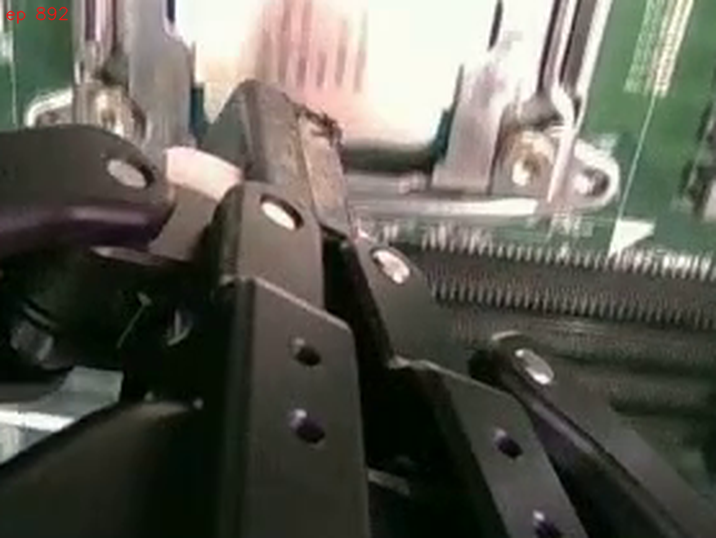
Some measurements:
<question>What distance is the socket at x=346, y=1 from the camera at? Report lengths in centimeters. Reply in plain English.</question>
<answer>The camera is 15.8 cm from the socket at x=346, y=1.</answer>
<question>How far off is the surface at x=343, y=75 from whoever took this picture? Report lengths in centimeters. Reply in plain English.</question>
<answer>The surface at x=343, y=75 sits about 16.5 cm away.</answer>
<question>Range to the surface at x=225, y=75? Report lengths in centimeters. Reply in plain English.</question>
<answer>Its depth is about 16.6 cm.</answer>
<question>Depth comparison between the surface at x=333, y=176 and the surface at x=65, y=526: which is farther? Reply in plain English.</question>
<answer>The more distant is the surface at x=333, y=176.</answer>
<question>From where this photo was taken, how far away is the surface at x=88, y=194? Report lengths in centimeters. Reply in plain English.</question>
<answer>The surface at x=88, y=194 sits about 10.2 cm away.</answer>
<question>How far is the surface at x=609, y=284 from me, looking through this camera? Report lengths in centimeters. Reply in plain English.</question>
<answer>Close to 19.5 cm.</answer>
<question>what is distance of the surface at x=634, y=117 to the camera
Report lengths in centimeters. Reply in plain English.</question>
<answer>It's 17.7 cm away.</answer>
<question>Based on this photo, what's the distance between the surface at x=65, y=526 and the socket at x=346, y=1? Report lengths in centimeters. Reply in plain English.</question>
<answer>The distance is about 10.7 cm.</answer>
